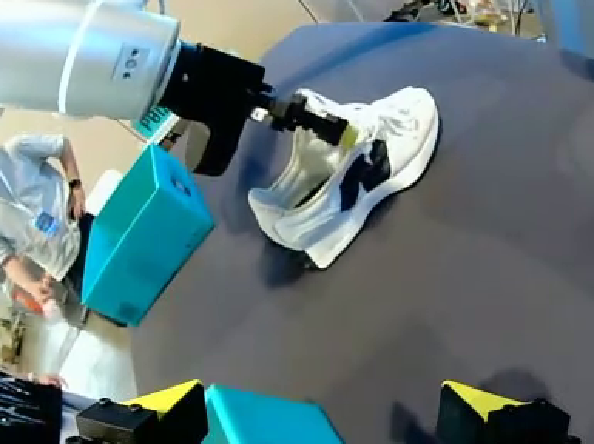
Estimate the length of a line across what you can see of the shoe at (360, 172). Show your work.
Physical span ≈ 14.2 cm
Edge pixels: (294, 139), (397, 191)
Span in pixels = sqrt((397 - 294)^2 + (191 - 139)^2) = 115 px
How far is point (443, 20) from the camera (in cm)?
189.5
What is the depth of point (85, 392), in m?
2.456
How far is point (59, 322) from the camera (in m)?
3.300
